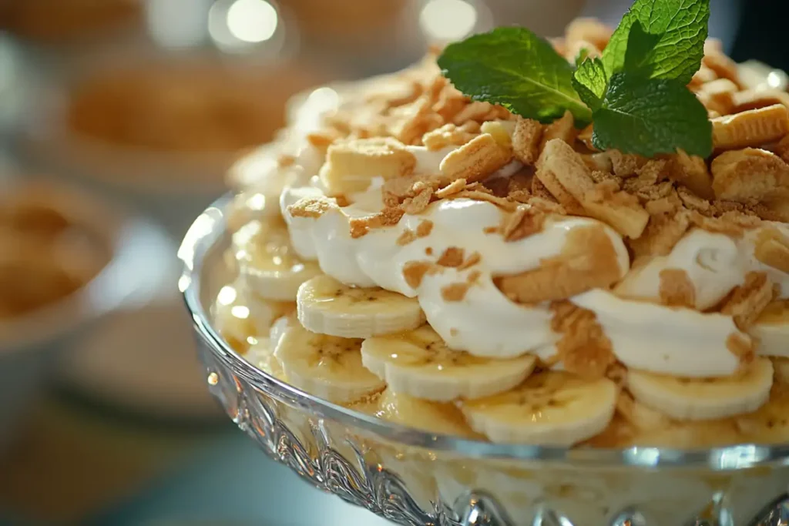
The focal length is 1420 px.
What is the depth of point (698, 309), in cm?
27.4
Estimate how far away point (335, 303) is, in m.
0.286
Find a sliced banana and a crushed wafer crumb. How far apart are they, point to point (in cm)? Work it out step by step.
Sliced banana: at (438, 367), depth ≈ 27.2 cm
Crushed wafer crumb: at (566, 270), depth ≈ 27.1 cm
Gap in the image plane ≈ 3.1 cm
Depth gap = 27.2 - 27.1 = 0.1 cm
Total distance = sqrt(gap in the image plane^2 + depth gap^2) = sqrt(3.1^2 + 0.1^2) = 3.1 cm
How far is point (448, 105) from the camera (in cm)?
32.5
